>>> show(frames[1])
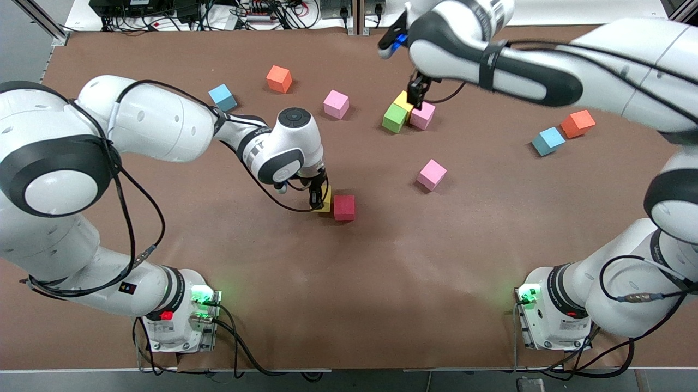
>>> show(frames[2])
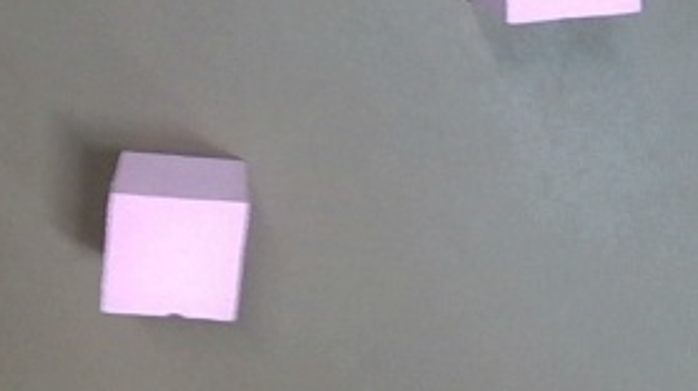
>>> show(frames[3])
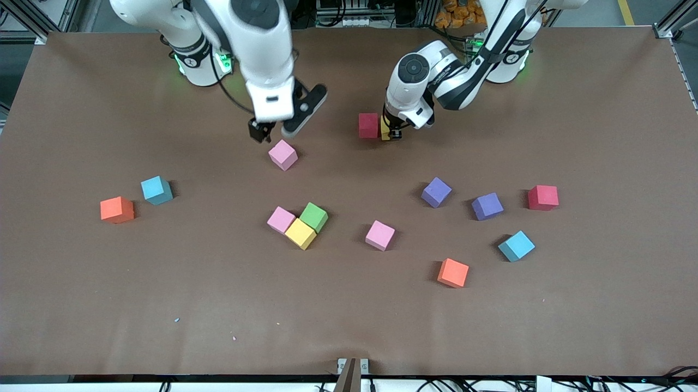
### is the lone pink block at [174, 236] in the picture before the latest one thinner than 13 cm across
Yes

